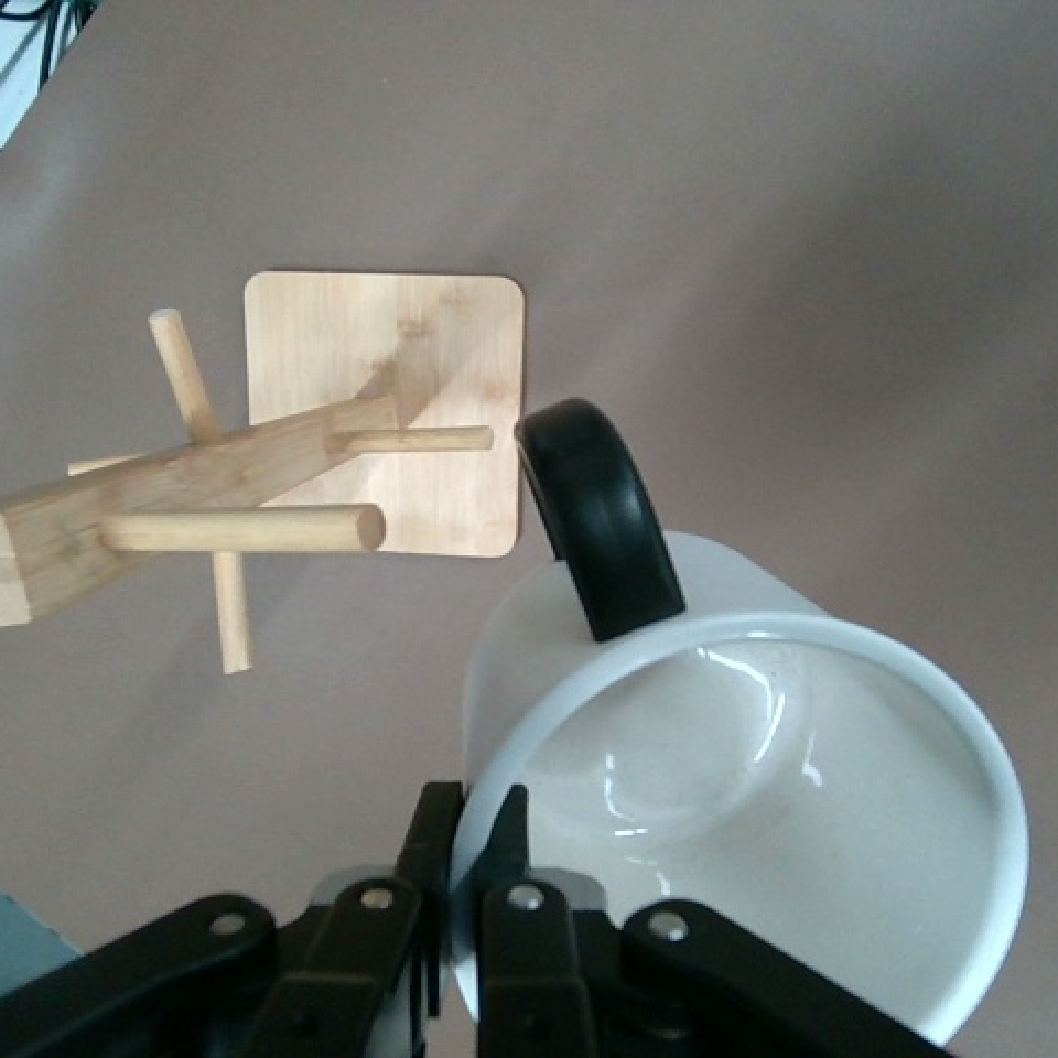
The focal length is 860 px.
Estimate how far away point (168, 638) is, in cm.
55.8
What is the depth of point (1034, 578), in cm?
49.0
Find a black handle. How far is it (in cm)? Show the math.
Position in the image: (589, 490)
Opposite edges: (554, 407), (641, 624)
Span in pixels = √((641 - 554)² + (624 - 407)²) = 234 px
True span ≈ 3.7 cm
Depth = focal length · true span / span in pixels = 860 · 3.7 / 234 = 13.6 cm
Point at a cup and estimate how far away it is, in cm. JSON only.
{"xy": [726, 748], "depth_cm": 20.9}
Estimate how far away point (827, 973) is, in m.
0.169
